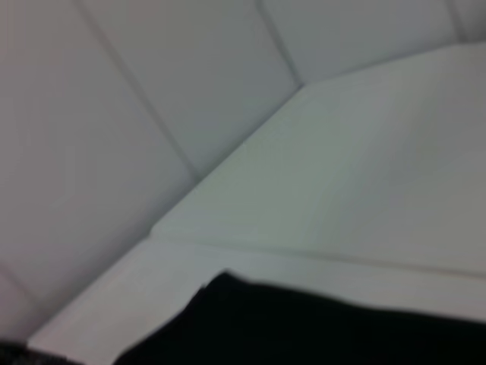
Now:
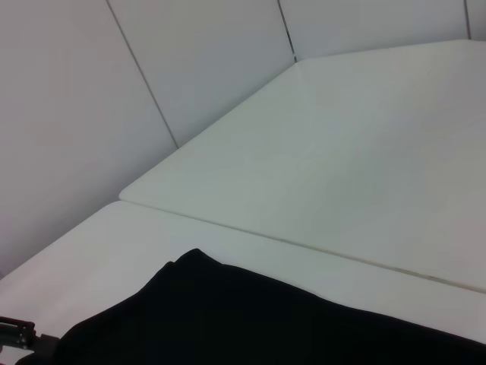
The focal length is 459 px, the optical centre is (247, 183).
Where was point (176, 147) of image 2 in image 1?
[196, 181]
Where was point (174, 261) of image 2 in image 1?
[205, 286]
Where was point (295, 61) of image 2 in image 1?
[299, 88]
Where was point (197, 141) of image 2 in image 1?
[216, 173]
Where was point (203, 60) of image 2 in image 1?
[213, 97]
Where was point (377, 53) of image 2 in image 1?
[376, 69]
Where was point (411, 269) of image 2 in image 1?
[426, 263]
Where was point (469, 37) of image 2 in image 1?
[461, 42]
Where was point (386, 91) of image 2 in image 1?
[388, 103]
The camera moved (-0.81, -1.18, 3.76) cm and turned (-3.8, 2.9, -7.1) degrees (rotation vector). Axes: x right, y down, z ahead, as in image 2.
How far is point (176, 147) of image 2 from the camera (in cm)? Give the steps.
In image 1: (196, 181)
Lens distortion: small
Corrected for the turn = (196, 181) rotated by (3.8, -2.9, 7.1) degrees = (175, 143)
Disparity in y = 143 - 147 = -4 px, too small to triangulate
Depth ≈ 92.7 cm
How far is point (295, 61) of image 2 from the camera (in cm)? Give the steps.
In image 1: (299, 88)
Lens distortion: small
Corrected for the turn = (299, 88) rotated by (3.8, -2.9, 7.1) degrees = (290, 62)
Disparity in x = 290 - 295 = -5 px, too small to triangulate
Depth ≈ 110.1 cm
